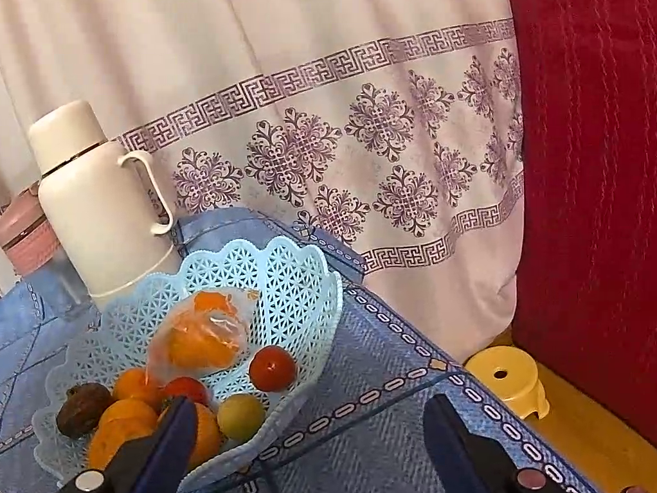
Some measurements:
Q: The blue lattice basket at (x=292, y=278) doesn't move. Which way, right or left, does the white flask at (x=99, y=214) need to travel in the image to reach it?
A: Right
Q: Relative to the red fruit at (x=273, y=368), is the white flask at (x=99, y=214) up or down in the image?
A: Up
Q: With the white flask at (x=99, y=214) as the destination, does the red fruit at (x=273, y=368) travel closer to the camera or farther from the camera?
A: Farther
Q: If the gripper picked up the green fruit at (x=241, y=418), would it bring it closer to the camera or farther from the camera to place it at the white flask at (x=99, y=214)?
A: Farther
Q: in this photo, which way does the white flask at (x=99, y=214) have to slide to end up at the red fruit at (x=273, y=368): right or left?
A: Right
Q: Is the red fruit at (x=273, y=368) broader than 4 cm?
A: No
Q: left or right: which way does the white flask at (x=99, y=214) go to reach the green fruit at (x=241, y=418)?
A: Right
